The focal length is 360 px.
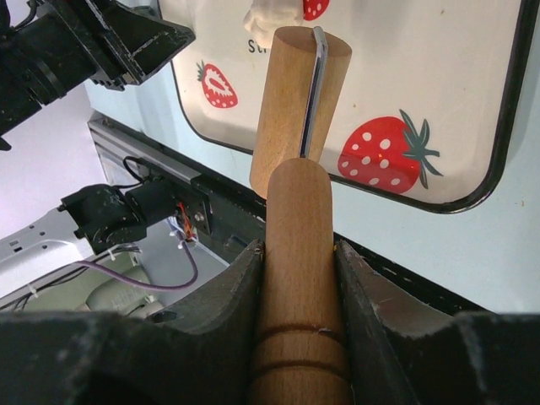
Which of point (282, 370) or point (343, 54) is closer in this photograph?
point (282, 370)

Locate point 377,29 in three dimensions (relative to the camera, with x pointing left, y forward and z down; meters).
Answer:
(-0.073, 0.239, -0.117)

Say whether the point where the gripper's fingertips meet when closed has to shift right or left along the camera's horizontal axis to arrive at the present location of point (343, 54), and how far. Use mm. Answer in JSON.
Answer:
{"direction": "right", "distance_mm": 24}

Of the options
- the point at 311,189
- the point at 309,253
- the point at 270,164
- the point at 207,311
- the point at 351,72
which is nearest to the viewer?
the point at 207,311

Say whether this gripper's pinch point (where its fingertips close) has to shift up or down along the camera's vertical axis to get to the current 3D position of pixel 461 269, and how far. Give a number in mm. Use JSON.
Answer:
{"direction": "down", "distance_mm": 34}

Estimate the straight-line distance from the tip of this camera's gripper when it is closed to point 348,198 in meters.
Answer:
0.188

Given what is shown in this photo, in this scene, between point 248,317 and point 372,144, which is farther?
point 372,144

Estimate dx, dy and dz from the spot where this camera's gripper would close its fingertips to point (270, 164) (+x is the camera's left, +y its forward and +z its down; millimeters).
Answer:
(12, 55, -39)

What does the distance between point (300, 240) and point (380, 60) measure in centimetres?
18.0

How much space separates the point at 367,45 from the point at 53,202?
759mm

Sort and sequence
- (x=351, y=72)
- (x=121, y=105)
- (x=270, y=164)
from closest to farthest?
(x=270, y=164), (x=351, y=72), (x=121, y=105)

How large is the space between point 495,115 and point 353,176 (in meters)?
0.116

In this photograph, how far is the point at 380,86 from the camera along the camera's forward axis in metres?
0.255

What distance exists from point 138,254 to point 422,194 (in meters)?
0.788

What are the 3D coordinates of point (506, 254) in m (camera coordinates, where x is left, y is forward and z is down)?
(-0.164, 0.237, 0.036)

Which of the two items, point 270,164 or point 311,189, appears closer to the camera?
point 311,189

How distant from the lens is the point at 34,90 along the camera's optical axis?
31.0cm

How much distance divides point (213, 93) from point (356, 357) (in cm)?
36.1

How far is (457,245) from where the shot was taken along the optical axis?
263 mm

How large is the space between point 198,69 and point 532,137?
1.088 feet

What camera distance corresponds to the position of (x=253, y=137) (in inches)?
15.16

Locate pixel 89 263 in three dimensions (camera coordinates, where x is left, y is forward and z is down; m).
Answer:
(0.242, 0.510, 0.083)

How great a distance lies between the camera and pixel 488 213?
9.25 inches

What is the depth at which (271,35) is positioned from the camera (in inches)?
11.00

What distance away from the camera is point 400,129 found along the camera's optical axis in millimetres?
256

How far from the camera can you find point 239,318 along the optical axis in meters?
0.088

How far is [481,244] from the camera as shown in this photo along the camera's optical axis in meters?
0.248
